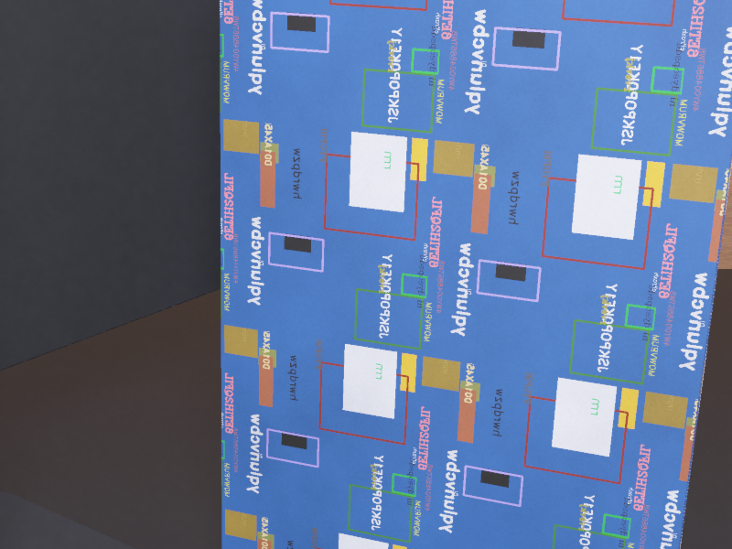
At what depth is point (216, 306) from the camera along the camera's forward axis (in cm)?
89.2

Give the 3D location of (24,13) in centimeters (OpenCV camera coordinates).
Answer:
(-13.3, -10.2, 45.0)

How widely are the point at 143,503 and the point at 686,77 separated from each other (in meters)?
0.364

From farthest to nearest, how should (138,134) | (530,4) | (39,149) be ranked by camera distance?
(138,134), (39,149), (530,4)

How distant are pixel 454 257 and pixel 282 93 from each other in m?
0.087

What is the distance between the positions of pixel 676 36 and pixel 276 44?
140 millimetres

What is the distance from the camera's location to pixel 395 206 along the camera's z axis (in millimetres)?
419

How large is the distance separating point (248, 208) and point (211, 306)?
463 millimetres

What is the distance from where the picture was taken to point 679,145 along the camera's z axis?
380mm

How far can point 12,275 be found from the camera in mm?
471

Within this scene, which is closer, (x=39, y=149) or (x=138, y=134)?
(x=39, y=149)

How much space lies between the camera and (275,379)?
45.6 centimetres

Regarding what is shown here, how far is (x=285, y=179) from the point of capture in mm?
431

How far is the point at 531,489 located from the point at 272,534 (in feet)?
0.373

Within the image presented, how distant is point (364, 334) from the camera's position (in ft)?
1.437

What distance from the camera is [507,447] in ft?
1.416

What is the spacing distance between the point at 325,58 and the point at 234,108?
0.041 m

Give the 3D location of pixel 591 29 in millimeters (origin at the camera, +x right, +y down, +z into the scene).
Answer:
(74, -81, 379)

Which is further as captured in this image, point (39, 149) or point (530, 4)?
point (39, 149)

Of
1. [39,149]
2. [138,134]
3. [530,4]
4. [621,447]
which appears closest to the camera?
[530,4]

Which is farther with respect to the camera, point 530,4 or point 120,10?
point 120,10

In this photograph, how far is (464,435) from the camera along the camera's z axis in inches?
17.17

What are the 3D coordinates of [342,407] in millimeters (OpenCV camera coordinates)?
(-9, 52, 450)
